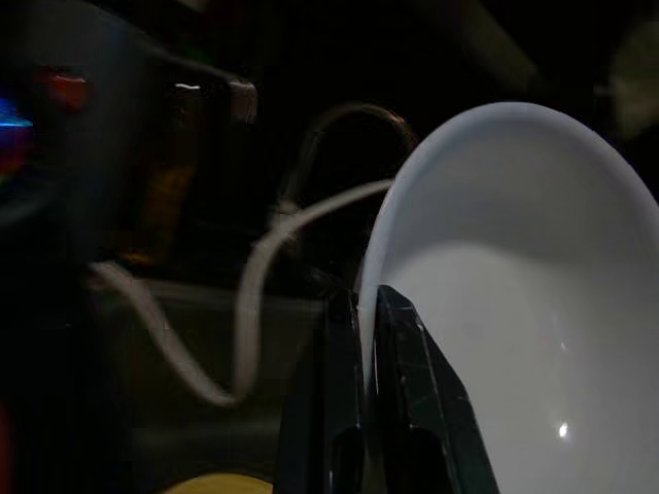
- depth margin the spot at (548, 282) over the spot at (403, 285): 0.027 m
- the spot at (449, 221) range from camera: 0.136 m
- the spot at (600, 361) distance to camera: 0.150 m
- the spot at (533, 112) z distance from camera: 0.122 m
